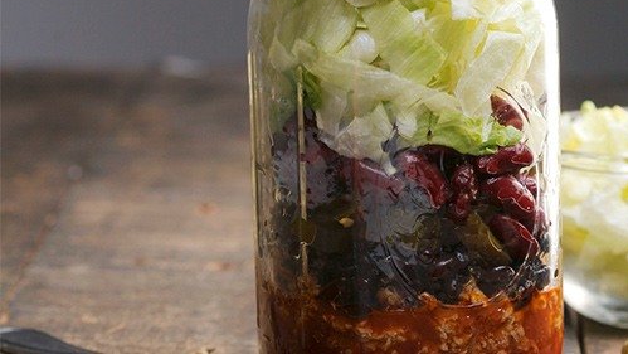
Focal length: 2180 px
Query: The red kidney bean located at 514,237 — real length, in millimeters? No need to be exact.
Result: 18 mm
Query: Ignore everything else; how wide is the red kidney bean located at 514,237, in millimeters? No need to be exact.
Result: 9 mm
